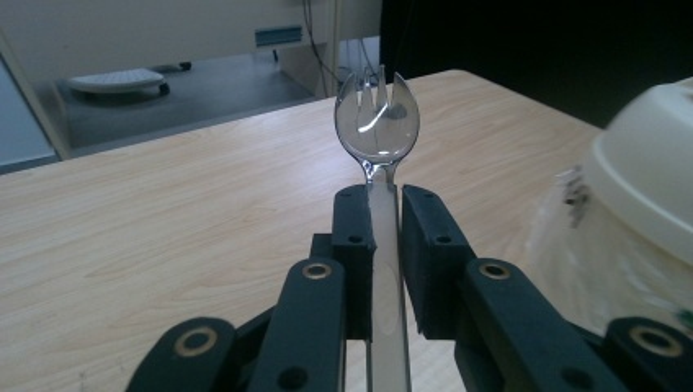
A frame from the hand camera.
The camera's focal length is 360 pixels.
> From the spork at pixel (376, 123), how far is pixel (115, 307)? [centimeters] No need to be exact.
23
> From pixel (566, 43), how far is pixel (502, 53)? [centimeters] No need to be exact.
23
> From pixel (569, 226), how far is pixel (366, 165)? [centimeters] No need to be exact.
16
